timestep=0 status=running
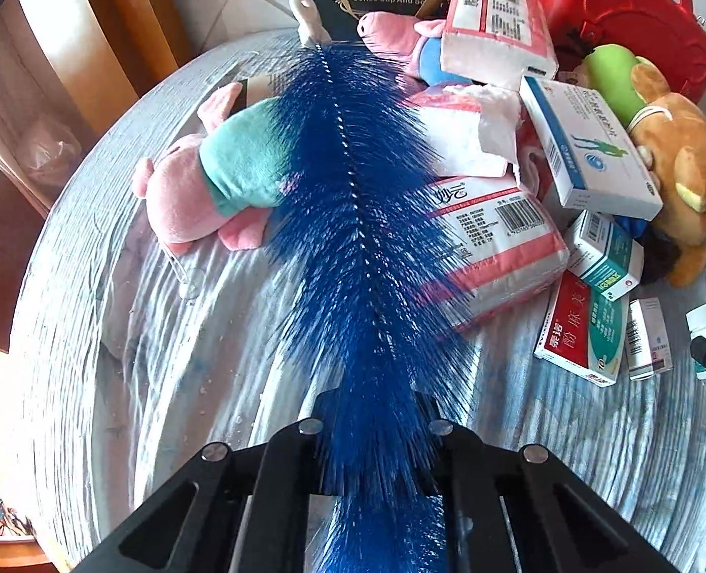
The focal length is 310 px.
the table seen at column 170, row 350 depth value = 222 millimetres
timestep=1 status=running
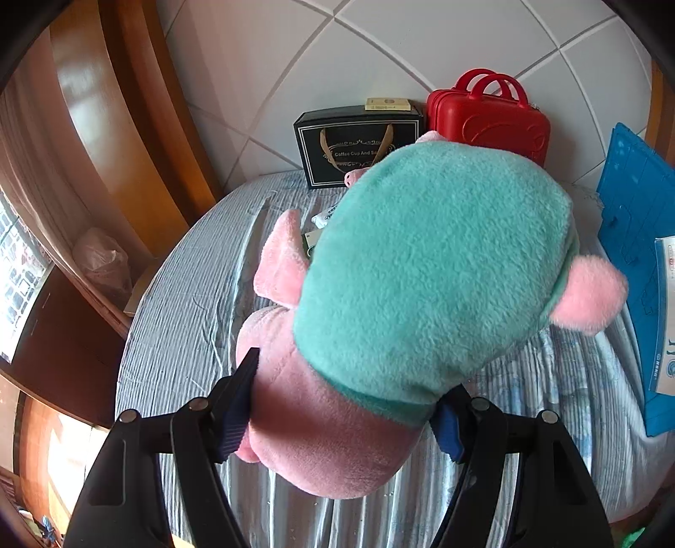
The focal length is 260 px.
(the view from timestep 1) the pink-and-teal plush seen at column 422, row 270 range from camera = 68 millimetres
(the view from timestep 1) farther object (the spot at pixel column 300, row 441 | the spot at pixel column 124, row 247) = the spot at pixel column 124, row 247
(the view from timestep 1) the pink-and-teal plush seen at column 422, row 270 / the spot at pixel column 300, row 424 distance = 66 millimetres
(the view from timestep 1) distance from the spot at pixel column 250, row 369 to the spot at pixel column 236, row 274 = 409 millimetres
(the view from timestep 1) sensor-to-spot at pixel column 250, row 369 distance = 96 millimetres
